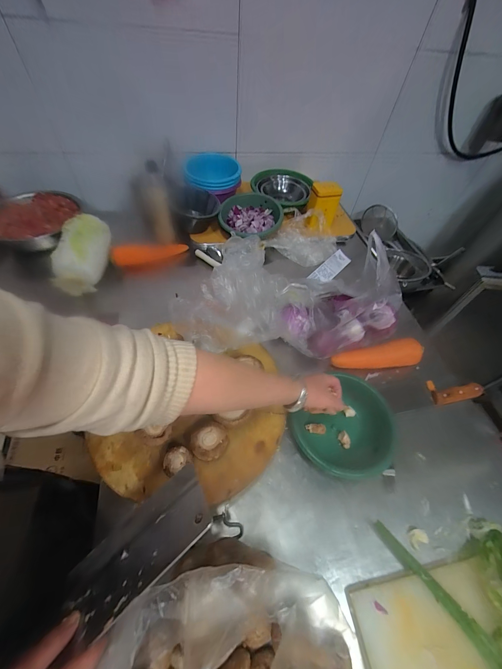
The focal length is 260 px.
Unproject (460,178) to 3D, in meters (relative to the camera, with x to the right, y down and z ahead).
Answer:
(1.013, -0.757, 1.268)

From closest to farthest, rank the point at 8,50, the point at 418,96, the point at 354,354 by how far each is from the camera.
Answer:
the point at 354,354, the point at 8,50, the point at 418,96

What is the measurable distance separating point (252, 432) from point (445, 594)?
0.367 m

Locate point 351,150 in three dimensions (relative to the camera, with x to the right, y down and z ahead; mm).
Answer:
(427, -783, 1114)

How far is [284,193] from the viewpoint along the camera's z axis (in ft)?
3.283

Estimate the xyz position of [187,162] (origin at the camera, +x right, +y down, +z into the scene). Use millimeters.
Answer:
(-203, -550, 836)

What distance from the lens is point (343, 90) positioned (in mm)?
856

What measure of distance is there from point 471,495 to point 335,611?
369 millimetres

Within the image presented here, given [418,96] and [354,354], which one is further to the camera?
[418,96]

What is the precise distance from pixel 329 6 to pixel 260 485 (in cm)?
98.9

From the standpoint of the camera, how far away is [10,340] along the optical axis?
174 millimetres

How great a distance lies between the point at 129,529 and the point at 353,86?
4.176 feet

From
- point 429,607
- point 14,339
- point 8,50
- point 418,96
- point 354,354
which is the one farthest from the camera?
point 418,96

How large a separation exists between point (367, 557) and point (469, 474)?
0.266 metres

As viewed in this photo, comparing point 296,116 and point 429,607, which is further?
point 296,116

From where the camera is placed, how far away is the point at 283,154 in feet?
3.454

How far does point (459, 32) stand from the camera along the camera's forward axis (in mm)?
811

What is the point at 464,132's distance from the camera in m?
1.303

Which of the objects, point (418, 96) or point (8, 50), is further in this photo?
point (418, 96)

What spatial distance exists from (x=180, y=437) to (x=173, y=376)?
0.219 metres

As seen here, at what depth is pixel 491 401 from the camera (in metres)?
1.377

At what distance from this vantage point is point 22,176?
0.951 m

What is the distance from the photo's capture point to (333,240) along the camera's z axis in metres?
0.881
